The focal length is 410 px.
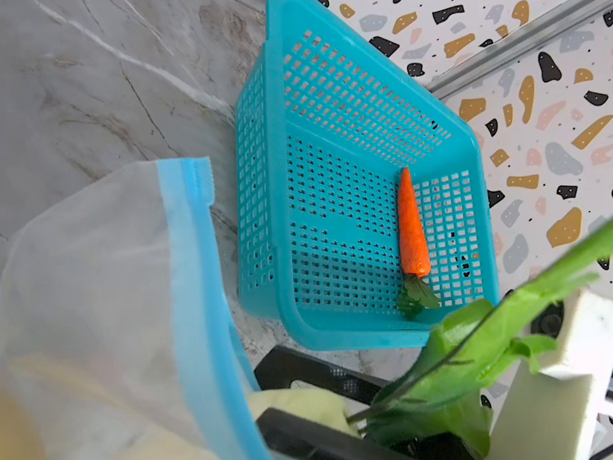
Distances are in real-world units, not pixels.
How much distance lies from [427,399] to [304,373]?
0.053 m

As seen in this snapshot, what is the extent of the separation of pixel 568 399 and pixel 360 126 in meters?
0.393

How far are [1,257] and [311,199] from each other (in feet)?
0.884

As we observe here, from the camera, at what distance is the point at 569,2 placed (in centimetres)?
58.7

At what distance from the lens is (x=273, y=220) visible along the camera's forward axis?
0.272 m

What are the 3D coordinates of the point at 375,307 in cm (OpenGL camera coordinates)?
(8.4, -9.0, -48.1)

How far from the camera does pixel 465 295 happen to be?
515 mm

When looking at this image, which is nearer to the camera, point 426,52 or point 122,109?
point 122,109

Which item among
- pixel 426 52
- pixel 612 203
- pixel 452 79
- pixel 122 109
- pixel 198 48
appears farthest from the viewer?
pixel 452 79

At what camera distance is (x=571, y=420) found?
0.123 m

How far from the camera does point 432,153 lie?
21.60 inches

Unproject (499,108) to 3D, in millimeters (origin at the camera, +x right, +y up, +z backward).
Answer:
(325, 186, -682)

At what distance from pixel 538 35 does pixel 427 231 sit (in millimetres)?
337

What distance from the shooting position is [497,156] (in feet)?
2.238

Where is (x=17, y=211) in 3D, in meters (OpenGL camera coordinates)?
(-0.175, 0.008, -0.271)

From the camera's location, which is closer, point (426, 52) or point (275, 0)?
point (275, 0)

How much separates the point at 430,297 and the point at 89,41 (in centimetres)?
41.3

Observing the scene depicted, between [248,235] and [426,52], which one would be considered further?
[426,52]

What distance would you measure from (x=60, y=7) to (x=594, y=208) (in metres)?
0.667

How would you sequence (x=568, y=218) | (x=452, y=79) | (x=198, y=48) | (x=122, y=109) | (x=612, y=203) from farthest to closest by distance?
(x=452, y=79)
(x=568, y=218)
(x=612, y=203)
(x=198, y=48)
(x=122, y=109)

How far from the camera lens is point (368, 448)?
0.111 meters

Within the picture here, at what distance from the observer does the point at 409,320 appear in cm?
50.5

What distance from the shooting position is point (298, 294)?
402mm
